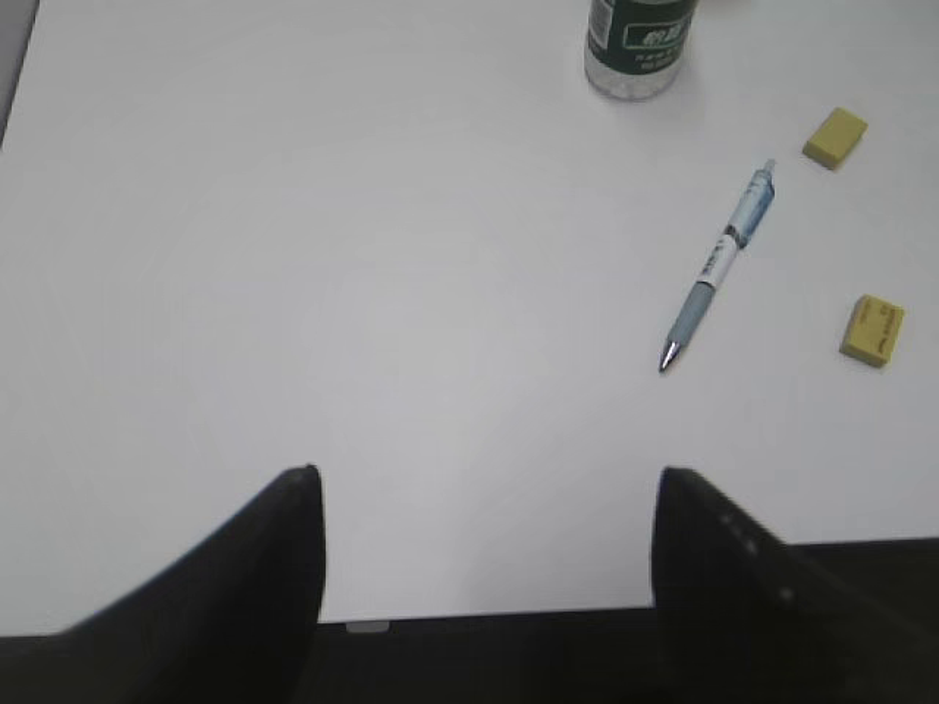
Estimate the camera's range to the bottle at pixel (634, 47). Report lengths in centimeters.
41.1 centimeters
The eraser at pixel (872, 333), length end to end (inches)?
1.3 inches
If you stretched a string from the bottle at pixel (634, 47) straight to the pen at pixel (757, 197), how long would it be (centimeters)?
11.0 centimeters
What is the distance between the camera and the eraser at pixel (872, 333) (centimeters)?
37.5 centimeters
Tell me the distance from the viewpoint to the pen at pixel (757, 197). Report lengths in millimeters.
412 millimeters
